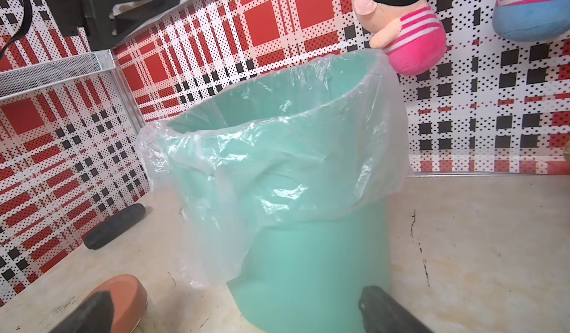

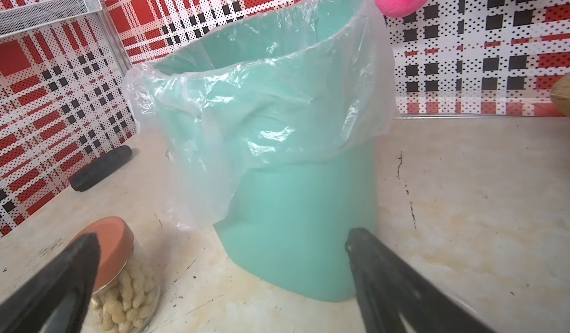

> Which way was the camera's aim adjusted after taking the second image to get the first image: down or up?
up
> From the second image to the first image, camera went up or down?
up
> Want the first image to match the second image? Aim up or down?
down
